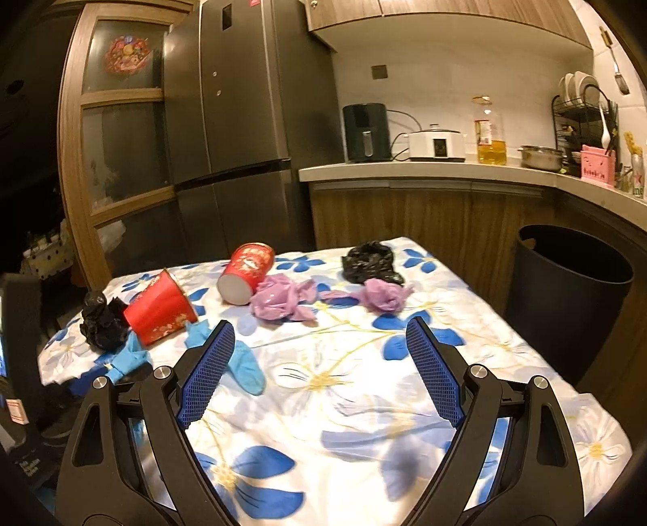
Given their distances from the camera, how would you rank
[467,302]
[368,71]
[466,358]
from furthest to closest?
[368,71] → [467,302] → [466,358]

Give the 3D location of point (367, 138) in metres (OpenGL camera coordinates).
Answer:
(0.215, 0.546, -1.025)

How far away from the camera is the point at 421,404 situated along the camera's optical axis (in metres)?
0.158

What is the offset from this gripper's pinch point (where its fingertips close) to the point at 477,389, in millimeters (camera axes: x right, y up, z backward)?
(52, -8, 67)

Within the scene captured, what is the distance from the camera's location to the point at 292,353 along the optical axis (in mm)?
230

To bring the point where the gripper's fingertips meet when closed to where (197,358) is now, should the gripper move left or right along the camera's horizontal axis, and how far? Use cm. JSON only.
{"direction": "left", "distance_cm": 4.9}

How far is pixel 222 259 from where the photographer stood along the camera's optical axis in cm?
113.7

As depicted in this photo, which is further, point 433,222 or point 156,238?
point 156,238

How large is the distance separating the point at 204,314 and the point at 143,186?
3.944 feet

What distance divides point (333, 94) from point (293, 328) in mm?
1361

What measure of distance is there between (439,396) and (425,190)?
820 mm

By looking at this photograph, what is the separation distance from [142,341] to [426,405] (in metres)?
0.305

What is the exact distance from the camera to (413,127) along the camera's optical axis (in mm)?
1138

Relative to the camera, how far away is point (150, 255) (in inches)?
44.60

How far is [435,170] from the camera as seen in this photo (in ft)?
2.358

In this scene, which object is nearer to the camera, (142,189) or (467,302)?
(467,302)

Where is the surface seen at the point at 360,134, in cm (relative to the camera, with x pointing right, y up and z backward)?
(18.5, 56.7, -103.2)

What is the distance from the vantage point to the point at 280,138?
0.804 m

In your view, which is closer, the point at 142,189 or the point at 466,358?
the point at 466,358

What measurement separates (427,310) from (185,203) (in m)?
1.221

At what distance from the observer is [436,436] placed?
128 millimetres

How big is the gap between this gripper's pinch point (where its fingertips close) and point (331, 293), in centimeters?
18.7

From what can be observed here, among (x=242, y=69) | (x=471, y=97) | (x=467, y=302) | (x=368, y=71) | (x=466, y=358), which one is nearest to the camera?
(x=466, y=358)

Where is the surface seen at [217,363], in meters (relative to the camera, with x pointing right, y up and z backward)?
(-0.044, -0.045, -0.092)

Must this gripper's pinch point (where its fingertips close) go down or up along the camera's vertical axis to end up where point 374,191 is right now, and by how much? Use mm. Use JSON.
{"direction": "up", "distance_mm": 272}

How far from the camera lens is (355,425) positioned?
0.495 feet

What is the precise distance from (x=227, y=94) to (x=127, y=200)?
0.695m
